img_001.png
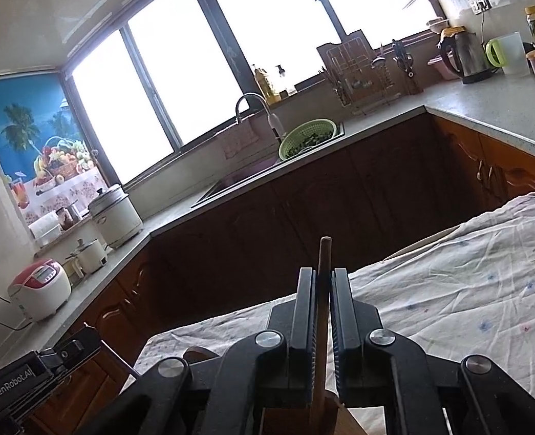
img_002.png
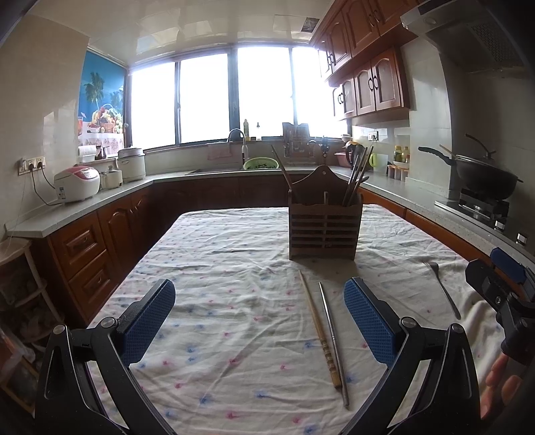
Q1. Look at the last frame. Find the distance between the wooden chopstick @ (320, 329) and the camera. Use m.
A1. Approximately 0.23m.

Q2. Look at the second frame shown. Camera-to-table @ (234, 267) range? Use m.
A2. It's about 0.39m away.

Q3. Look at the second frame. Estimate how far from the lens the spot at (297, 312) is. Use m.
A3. Approximately 0.27m.

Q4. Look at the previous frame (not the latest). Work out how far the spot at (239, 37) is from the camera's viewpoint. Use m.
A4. Looks like 1.81m.

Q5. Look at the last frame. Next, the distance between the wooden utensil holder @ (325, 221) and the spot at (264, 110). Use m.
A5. About 2.08m.

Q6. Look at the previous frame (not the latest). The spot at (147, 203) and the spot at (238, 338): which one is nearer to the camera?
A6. Looks like the spot at (238, 338).

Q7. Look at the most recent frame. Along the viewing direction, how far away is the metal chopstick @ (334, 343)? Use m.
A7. Roughly 0.21m from the viewpoint.

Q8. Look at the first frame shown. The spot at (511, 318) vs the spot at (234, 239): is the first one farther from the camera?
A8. no

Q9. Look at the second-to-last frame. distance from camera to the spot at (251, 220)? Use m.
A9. About 1.42m from the camera.

